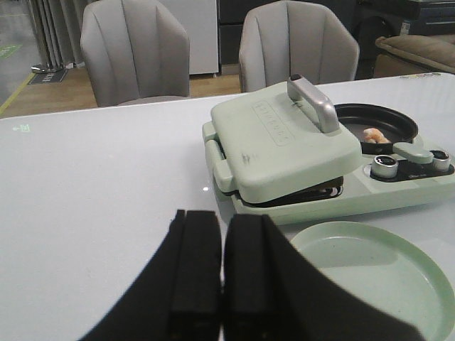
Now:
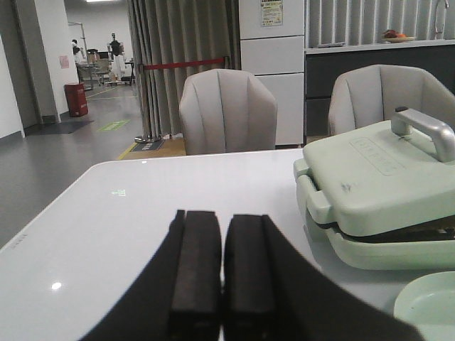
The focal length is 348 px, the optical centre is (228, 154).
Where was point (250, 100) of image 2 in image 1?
[160, 33]
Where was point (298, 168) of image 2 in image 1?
[206, 132]
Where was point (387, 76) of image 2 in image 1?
[293, 13]
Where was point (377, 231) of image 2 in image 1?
[270, 198]
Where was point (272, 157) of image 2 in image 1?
[185, 108]
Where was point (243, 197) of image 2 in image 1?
[156, 156]
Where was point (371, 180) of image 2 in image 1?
[267, 151]
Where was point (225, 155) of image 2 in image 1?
[135, 106]
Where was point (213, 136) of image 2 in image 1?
[123, 72]
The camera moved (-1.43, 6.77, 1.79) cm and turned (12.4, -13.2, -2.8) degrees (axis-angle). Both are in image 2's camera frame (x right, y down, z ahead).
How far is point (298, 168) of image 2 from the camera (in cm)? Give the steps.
In image 1: (206, 132)
Lens distortion: small
Without the rotation = (206, 132) rotated by (-12.4, 13.2, 2.8) degrees = (286, 209)
Shift in y = 209 - 168 = 41 px
Pixels from centre = 209 - 154 = 55 px
Depth = (focal length * move down - pixels from centre * move ahead) / shift = (348 * 6.77 - 55 * 1.79) / 41 = (2355.96 - 98.45) / 41 = 2257.51 / 41 = 55.1 cm
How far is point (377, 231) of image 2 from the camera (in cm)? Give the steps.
In image 1: (270, 198)
Lens distortion: small
Without the rotation = (270, 198) rotated by (-12.4, 13.2, 2.8) degrees = (356, 288)
Shift in y = 288 - 231 = 57 px
Pixels from centre = 288 - 154 = 134 px
Depth = (focal length * move down - pixels from centre * move ahead) / shift = (348 * 6.77 - 134 * 1.79) / 57 = (2355.96 - 239.86) / 57 = 2116.1 / 57 = 37.1 cm
